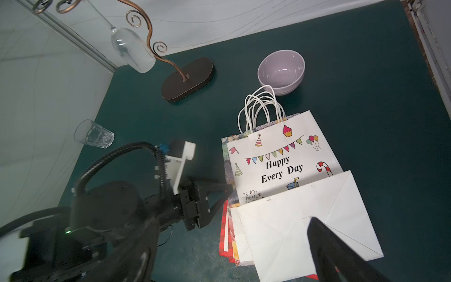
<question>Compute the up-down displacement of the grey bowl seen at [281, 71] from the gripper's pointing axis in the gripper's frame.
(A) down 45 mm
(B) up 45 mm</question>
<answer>B</answer>
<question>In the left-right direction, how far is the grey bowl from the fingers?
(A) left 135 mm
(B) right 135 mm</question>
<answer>B</answer>
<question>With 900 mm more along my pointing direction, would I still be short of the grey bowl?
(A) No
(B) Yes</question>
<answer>A</answer>
